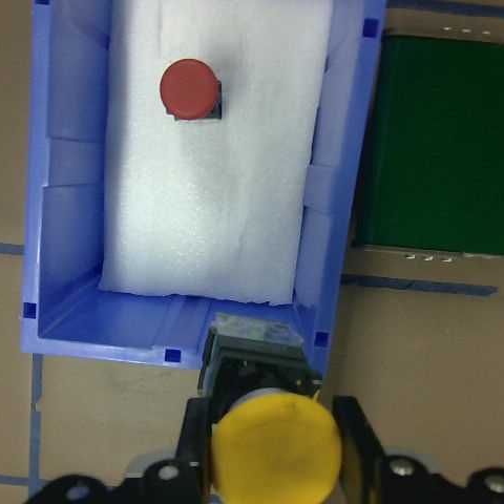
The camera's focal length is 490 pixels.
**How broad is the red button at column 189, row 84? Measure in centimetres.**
3.8 centimetres

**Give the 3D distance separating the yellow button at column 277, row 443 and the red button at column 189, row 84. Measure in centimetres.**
24.9 centimetres

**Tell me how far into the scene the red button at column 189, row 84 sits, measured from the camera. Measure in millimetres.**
315 millimetres

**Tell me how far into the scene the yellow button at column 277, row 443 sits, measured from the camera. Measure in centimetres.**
12.8 centimetres

